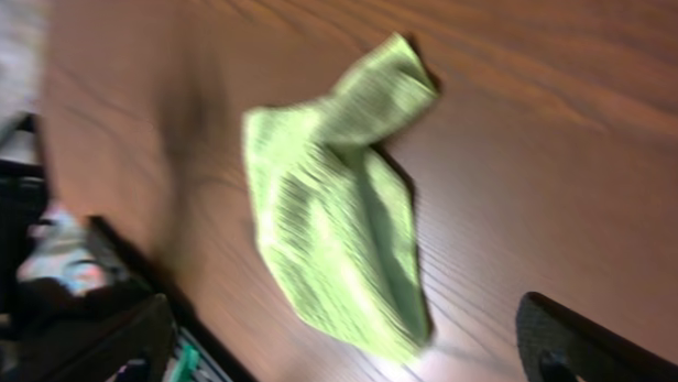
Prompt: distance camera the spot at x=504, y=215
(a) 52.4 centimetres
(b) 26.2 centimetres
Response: (b)

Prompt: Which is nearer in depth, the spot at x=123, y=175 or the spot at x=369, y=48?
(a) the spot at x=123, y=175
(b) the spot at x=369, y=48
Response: (b)

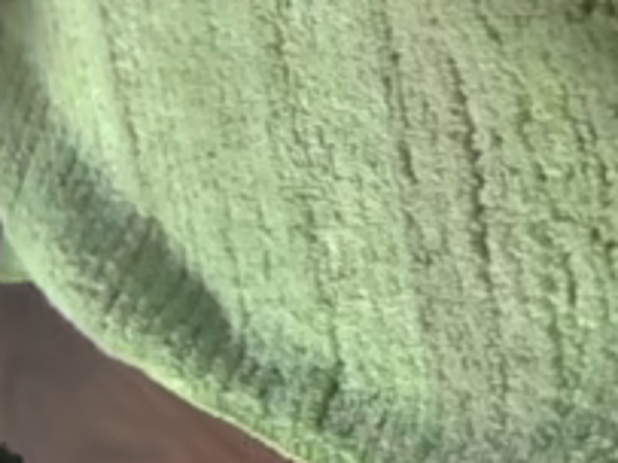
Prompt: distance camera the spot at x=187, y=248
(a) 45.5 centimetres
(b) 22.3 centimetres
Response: (b)

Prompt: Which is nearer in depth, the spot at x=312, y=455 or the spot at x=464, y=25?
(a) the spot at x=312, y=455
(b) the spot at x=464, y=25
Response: (b)

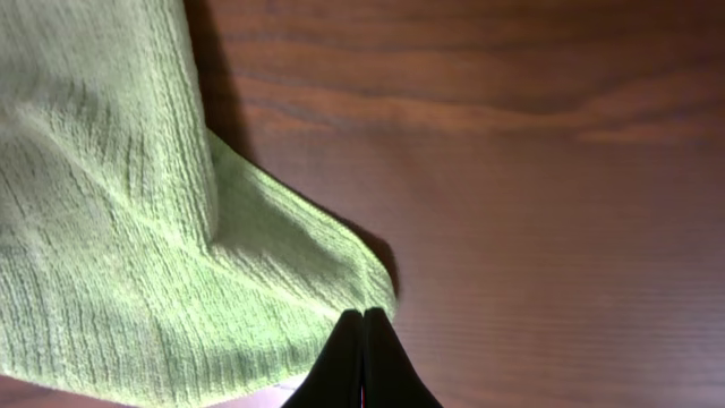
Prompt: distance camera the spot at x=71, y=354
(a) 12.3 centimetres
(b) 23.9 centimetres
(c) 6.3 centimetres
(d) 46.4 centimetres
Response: (b)

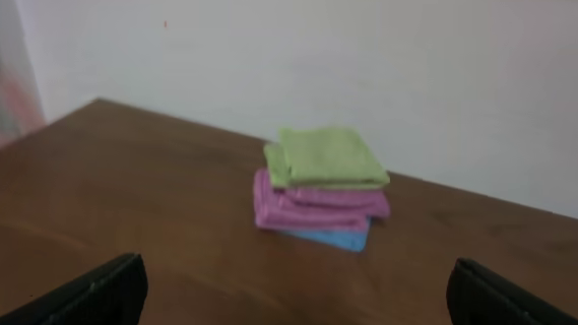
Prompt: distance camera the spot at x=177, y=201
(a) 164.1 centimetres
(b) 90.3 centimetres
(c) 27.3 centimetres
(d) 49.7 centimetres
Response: (d)

